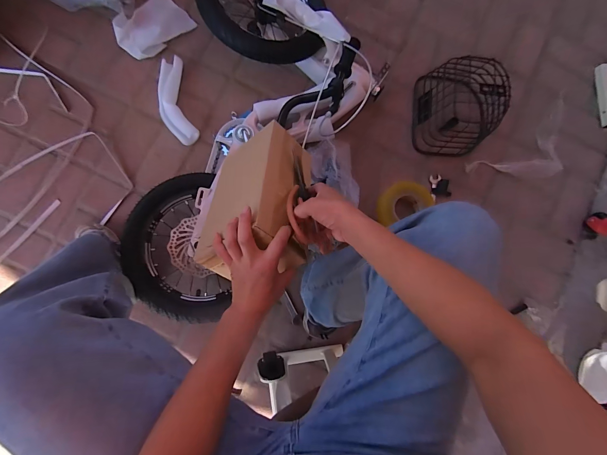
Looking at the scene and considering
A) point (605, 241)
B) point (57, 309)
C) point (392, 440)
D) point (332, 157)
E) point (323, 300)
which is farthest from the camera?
point (605, 241)

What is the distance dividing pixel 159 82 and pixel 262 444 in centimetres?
83.5

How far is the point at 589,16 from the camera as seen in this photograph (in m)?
0.906

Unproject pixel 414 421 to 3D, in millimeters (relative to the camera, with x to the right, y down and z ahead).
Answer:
(139, 244, 380)

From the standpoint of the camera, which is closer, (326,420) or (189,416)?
(189,416)

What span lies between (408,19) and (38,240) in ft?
3.803

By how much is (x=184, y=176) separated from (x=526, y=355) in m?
0.668

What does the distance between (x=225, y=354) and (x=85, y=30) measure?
3.120 feet

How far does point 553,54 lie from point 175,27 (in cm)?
110.8

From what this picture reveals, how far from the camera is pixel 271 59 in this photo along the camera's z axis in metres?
0.782

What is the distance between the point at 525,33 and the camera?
87.4 centimetres

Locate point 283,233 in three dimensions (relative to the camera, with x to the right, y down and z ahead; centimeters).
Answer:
(-2.8, 0.9, 43.0)

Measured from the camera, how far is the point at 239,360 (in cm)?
39.5

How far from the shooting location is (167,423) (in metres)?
0.327

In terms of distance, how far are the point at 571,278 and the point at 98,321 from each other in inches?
43.98

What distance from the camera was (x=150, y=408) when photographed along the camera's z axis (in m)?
0.352

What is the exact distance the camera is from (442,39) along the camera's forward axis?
2.940 ft

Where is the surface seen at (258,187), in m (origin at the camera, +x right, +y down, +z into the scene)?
(-0.068, -0.062, 0.461)

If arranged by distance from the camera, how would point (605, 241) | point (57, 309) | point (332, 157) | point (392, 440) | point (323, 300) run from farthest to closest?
1. point (605, 241)
2. point (332, 157)
3. point (323, 300)
4. point (392, 440)
5. point (57, 309)

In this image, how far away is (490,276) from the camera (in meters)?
0.387

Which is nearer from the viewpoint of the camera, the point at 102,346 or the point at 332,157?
the point at 102,346

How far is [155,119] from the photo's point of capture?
0.812 meters
